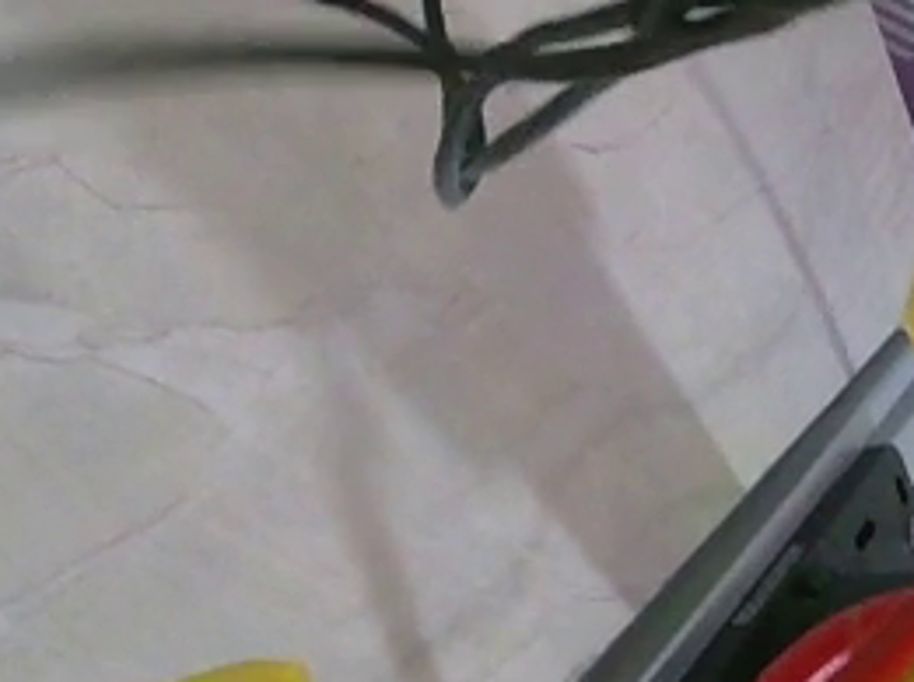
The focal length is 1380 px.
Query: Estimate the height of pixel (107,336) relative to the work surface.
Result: Approximately 0.0 centimetres.
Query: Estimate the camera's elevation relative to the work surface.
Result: Approximately 22.4 centimetres.
